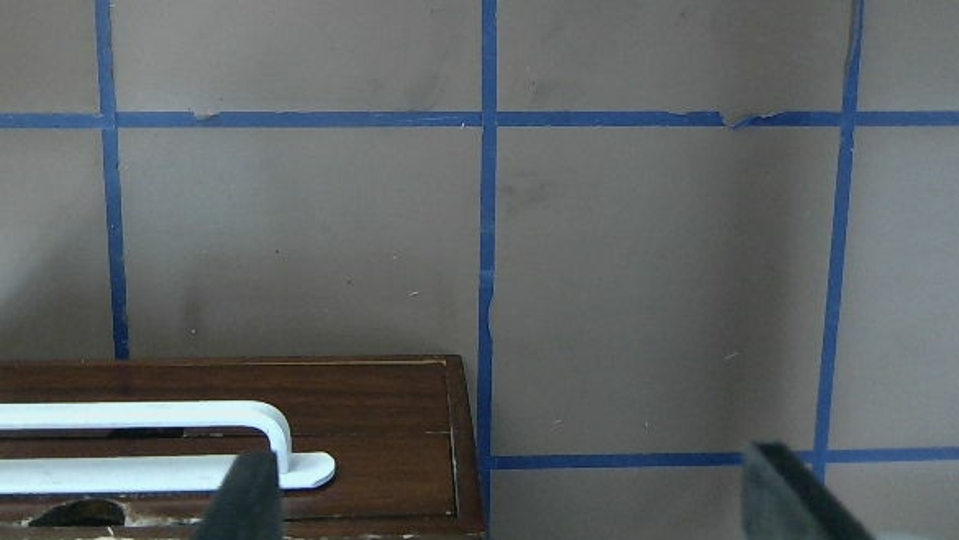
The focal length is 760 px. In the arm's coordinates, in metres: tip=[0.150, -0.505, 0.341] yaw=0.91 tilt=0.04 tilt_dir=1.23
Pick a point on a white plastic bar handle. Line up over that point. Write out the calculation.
White plastic bar handle: at (171, 471)
Going straight down, the gripper lands at: (452, 227)
Gap right in the image ≈ -0.137 m
Gap up in the image ≈ -0.088 m
Image right, in the arm's axes = (cos(yaw), sin(yaw)) = (cos(0.91), sin(0.91)) = (0.614, 0.790)
Image up, in the arm's axes = (-sin(yaw), cos(yaw)) = (-0.790, 0.614)
Move = gap right × image right + gap up × image up = -0.137 × (0.614, 0.790) + (-0.088) × (-0.790, 0.614) = (-0.015, -0.162) m
Target = tip + move = (0.150, -0.505) + (-0.015, -0.162) = (0.135, -0.667) m
Length of the move = √((-0.015)² + (-0.162)²) = 0.163 m
Already lined up (within 0.02 m)? 0.163 ≥ 0.02, so no
